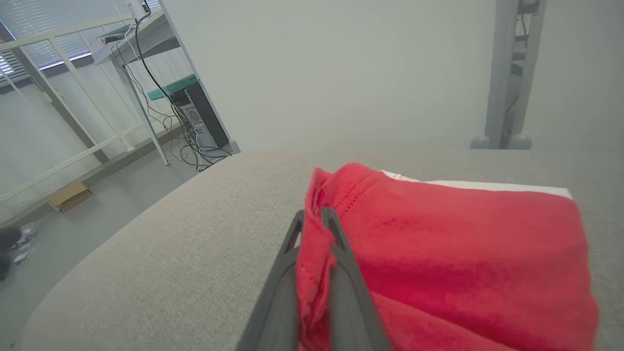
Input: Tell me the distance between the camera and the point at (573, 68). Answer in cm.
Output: 40.3 cm
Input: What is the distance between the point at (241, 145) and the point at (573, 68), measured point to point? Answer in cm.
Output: 104.3 cm
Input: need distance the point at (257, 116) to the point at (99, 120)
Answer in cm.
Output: 213.9 cm
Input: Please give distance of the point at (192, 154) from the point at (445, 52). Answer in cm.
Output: 174.7 cm
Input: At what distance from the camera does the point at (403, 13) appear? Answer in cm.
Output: 48.8 cm
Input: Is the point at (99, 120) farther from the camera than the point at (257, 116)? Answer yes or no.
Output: yes
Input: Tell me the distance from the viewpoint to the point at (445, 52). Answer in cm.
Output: 49.0 cm
